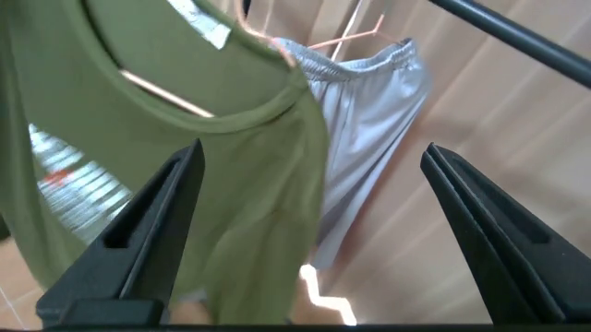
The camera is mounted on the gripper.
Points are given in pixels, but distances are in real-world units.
Any idea how far pixel (513, 73) is from pixel (406, 66)? Use a full sentence. Answer: Between pixel (513, 73) and pixel (406, 66), the distance is 24.2 centimetres.
which is nearer, pixel (406, 66) or pixel (481, 62)
Use a full sentence. Answer: Comparing pixel (406, 66) and pixel (481, 62), the smaller distance from the camera belongs to pixel (406, 66).
Length of the straight line joining pixel (410, 102) and pixel (495, 77)? Tell me briefly. Answer: Straight-line distance, pixel (410, 102) to pixel (495, 77): 19.8 centimetres.
depth from camera for pixel (513, 73)
Use a full sentence. Answer: From the viewpoint of this photo, pixel (513, 73) is 58.0 centimetres away.
What's the depth of pixel (500, 71) in this frame? Use a full sentence. Answer: From the viewpoint of this photo, pixel (500, 71) is 59.0 centimetres away.
Please report the distance between the lens and pixel (495, 77). Use a full sentence. Answer: From the lens, pixel (495, 77) is about 60.0 centimetres away.
Which has the lower depth value, pixel (507, 144) or pixel (410, 102)? Use a full sentence. Answer: Of pixel (507, 144) and pixel (410, 102), the one in front from the camera's view is pixel (410, 102).
